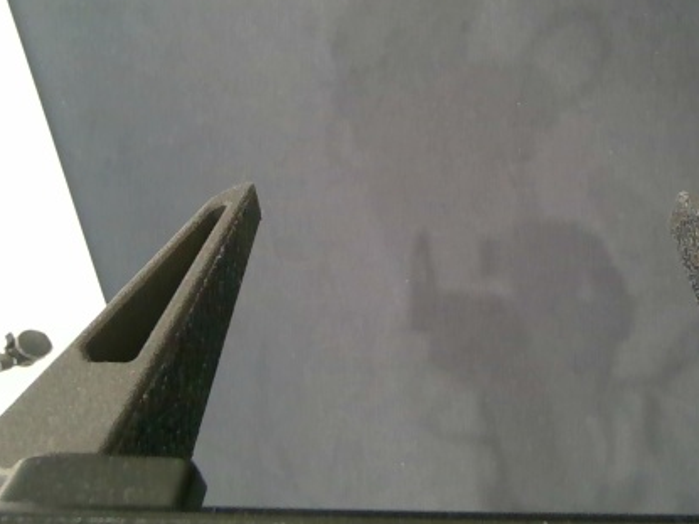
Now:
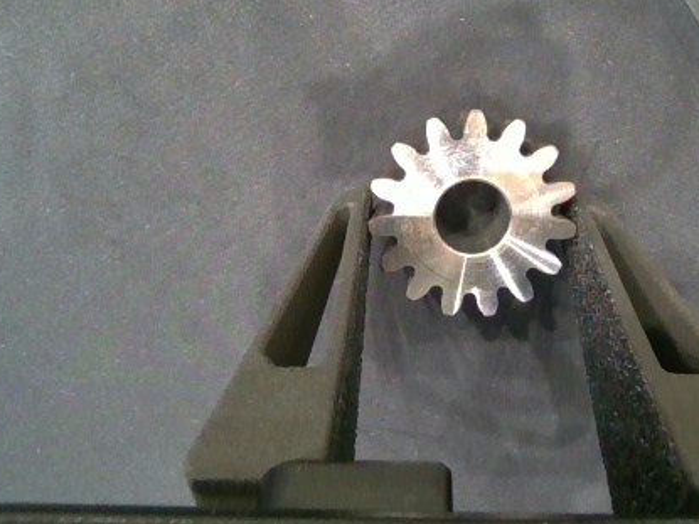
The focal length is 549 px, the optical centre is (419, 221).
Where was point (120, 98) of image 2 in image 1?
out of view
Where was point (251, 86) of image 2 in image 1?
out of view
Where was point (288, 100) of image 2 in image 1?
out of view
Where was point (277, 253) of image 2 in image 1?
out of view
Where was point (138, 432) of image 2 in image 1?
[601, 108]
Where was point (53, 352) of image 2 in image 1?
[579, 61]
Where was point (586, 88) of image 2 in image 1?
out of view
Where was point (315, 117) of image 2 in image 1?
out of view
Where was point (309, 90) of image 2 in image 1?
out of view
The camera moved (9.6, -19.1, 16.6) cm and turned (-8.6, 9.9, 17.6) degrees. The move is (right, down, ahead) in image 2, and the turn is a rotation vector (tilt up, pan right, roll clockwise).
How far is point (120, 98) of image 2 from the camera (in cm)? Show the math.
In image 1: out of view, so can't triangulate
Depth ≈ 12.9 cm
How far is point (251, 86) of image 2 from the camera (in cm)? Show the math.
In image 1: out of view, so can't triangulate
Depth ≈ 12.9 cm
